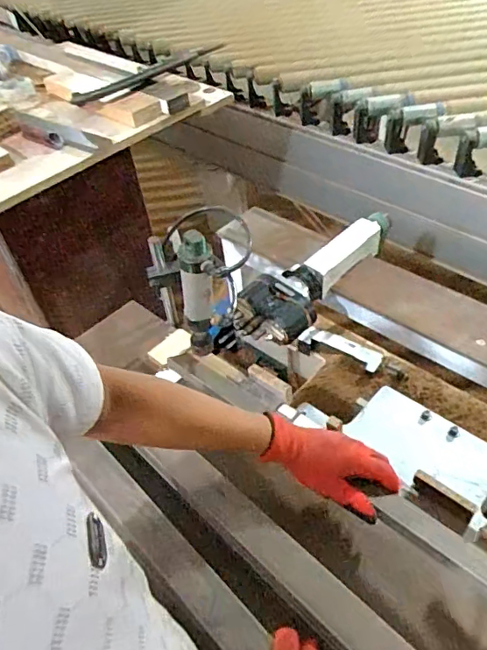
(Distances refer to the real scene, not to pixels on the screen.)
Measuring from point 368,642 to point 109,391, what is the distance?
0.373 metres

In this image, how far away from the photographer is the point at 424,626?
1.963ft

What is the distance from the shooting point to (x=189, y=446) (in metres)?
0.597

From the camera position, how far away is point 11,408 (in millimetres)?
294

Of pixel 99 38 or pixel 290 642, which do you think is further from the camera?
pixel 99 38

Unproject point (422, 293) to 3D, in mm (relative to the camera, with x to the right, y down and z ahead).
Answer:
(351, -61, 1000)

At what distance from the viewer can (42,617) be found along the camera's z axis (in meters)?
0.251

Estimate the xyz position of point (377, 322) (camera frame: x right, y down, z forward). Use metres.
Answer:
(0.264, -0.004, 1.010)

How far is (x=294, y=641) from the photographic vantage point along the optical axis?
535mm

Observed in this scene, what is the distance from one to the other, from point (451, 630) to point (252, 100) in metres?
1.514

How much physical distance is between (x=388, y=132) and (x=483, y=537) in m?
1.068

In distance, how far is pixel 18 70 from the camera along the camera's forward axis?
5.065 feet

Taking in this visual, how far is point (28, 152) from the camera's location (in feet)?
3.794

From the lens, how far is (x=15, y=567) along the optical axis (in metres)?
0.246

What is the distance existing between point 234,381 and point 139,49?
165.0 centimetres

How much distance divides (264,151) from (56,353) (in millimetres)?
1491

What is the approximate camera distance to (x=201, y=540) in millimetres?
626

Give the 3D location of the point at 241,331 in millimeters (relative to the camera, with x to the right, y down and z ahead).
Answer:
(-4, 12, 935)

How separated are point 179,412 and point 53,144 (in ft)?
2.675

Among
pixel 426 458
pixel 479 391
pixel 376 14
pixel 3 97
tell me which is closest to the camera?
pixel 426 458

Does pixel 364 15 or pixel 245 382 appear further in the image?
pixel 364 15

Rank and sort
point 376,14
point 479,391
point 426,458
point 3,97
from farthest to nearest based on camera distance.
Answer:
point 376,14, point 3,97, point 479,391, point 426,458

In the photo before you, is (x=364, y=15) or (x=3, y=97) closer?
(x=3, y=97)
